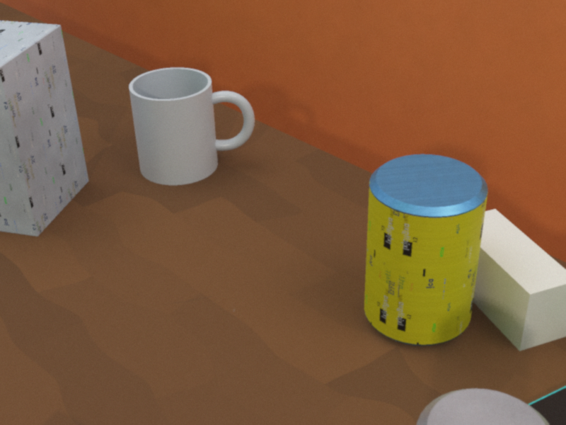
> Any idea how far the can near (423,248) is from the point at (547,238)? (in centimeters) No need to be exact. Don't use digits.
fifty-nine centimetres
> Is the mug near (181,125) more distant from the camera than 30 centimetres? Write 1 for yes and 0 for no.
1
> From this vantage point, how far off is the can near (423,248)? (in centimeters) No need to be exact. Don't use digits.
forty-eight centimetres
> Depth reading at the point at (547,238)? (in centimeters) No need to be exact. Don't use digits.
one hundred one centimetres
